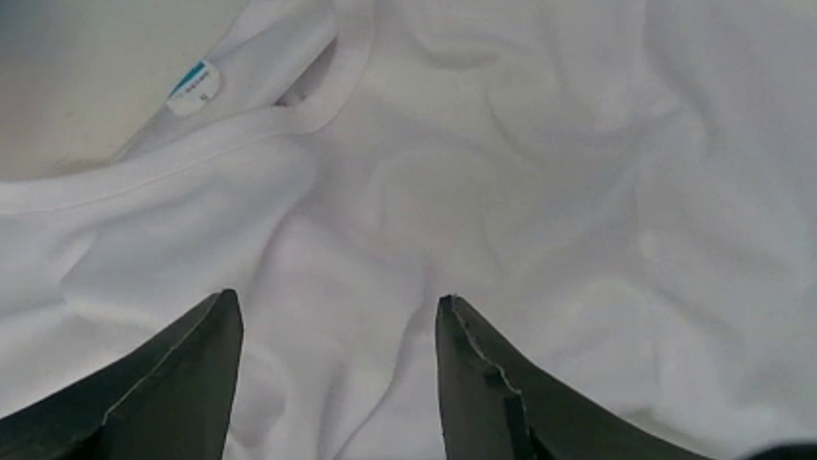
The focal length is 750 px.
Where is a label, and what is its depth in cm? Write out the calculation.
Pixel: (200, 83)
Opposite edges: (173, 112), (215, 70)
Apparent span = sqrt((215 - 173)**2 + (112 - 70)**2) = 59 px
True span ~ 2.4 cm
Distance = focal length * true span / apparent span = 750 * 2.4 / 59 = 30.5 cm
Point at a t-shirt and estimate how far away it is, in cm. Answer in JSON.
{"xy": [706, 207], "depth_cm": 26.1}
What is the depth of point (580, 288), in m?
0.271
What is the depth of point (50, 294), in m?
0.281
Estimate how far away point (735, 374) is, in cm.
25.0
